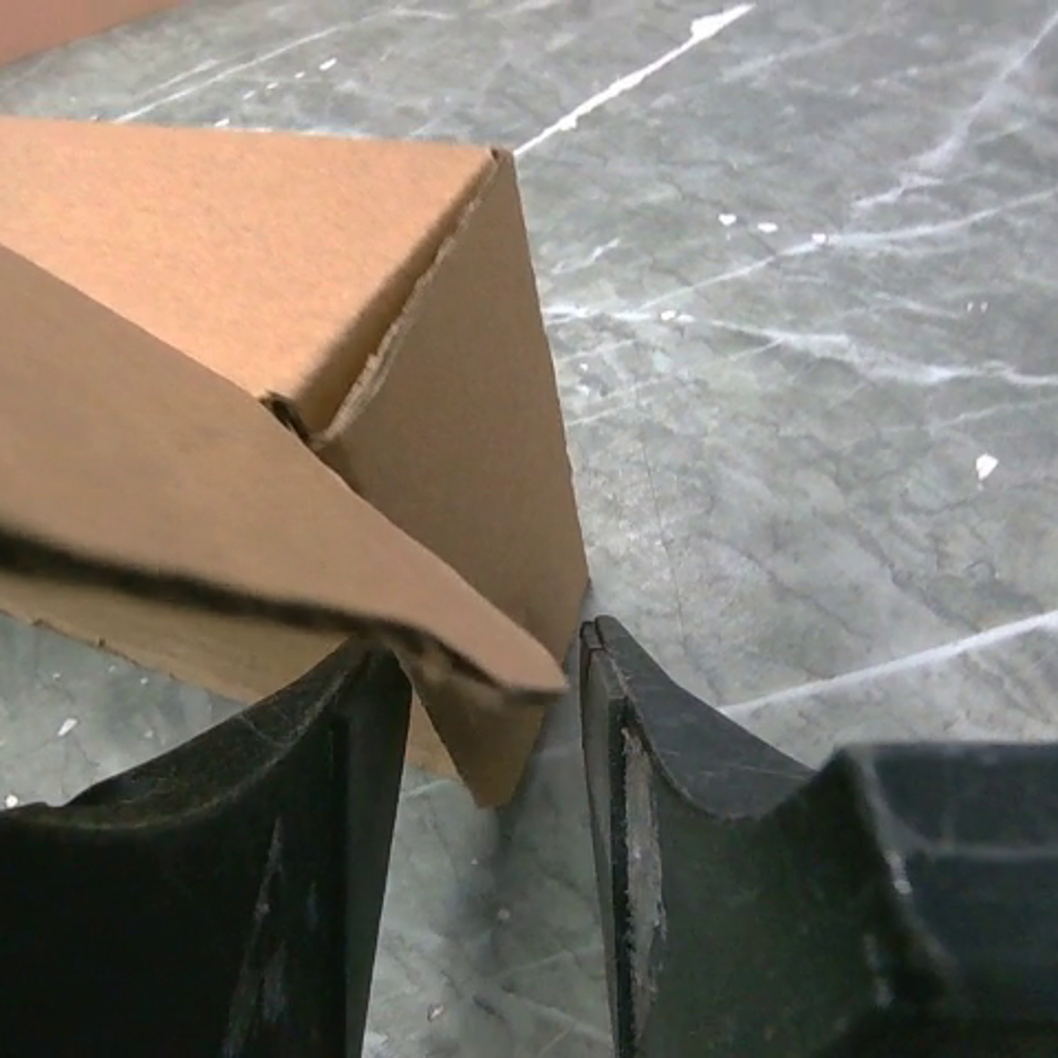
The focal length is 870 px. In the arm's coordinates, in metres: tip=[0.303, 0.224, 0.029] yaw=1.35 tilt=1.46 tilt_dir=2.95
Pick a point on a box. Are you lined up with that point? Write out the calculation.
Box: pixel (190, 397)
Where the gripper would land if lowered straight down: (510, 620)
Error right in the picture ≈ -0.012 m
Error up in the picture ≈ -0.014 m (as if seen from straight overhead; perspective puts the point's pixel above the landing spot)
Picture right, in the arm's axes = (cos(yaw), sin(yaw)) = (cos(1.35), sin(1.35)) = (0.219, 0.976)
Picture up, in the arm's axes = (-sin(yaw), cos(yaw)) = (-0.976, 0.219)
Move = error right · picture right + error up · picture up = -0.012 · (0.219, 0.976) + (-0.014) · (-0.976, 0.219) = (0.011, -0.015) m
Goal = tip + move = (0.303, 0.224) + (0.011, -0.015) = (0.314, 0.209) m
Length of the move = √(0.011² + (-0.015)²) = 0.019 m
Lined up (within 0.02 m)? 0.019 < 0.02, so yes
